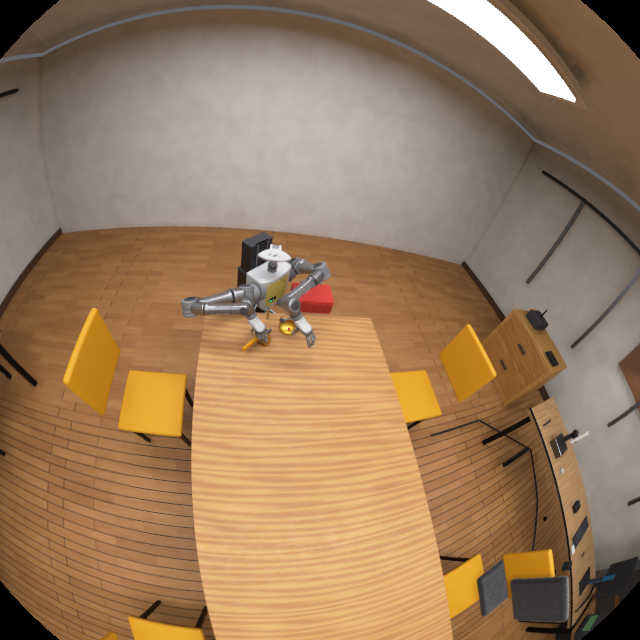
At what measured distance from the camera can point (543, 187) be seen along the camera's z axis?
106.87 inches

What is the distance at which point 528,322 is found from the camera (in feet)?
8.080

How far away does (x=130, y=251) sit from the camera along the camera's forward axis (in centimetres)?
273.9

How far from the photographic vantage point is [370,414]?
1349 mm

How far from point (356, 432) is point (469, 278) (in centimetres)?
481.5

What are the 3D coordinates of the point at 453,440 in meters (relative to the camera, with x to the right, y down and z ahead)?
(1.398, 1.262, 2.134)

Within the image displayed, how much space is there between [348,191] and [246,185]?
1.533 m

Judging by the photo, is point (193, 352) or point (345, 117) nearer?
point (193, 352)

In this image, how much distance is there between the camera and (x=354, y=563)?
2.516 ft

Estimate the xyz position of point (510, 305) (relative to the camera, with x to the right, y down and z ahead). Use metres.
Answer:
(3.620, -0.275, 3.758)

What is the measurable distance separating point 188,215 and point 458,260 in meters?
5.415

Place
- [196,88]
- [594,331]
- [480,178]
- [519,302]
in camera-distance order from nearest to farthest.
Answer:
[196,88] < [594,331] < [480,178] < [519,302]

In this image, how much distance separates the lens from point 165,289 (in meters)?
2.493

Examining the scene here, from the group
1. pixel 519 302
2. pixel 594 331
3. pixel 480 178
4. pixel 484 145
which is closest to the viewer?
pixel 594 331

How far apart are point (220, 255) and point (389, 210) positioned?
9.116 ft

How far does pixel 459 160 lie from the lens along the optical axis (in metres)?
3.084

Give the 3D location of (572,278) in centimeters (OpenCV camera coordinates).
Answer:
(402.6, -66.2, 245.7)

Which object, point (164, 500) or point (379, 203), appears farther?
point (379, 203)

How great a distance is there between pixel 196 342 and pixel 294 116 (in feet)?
9.798

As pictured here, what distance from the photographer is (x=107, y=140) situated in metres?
1.908

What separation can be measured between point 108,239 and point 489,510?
6.180m

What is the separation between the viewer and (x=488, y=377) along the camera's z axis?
1.334 metres

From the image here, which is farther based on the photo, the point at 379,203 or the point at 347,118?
the point at 379,203
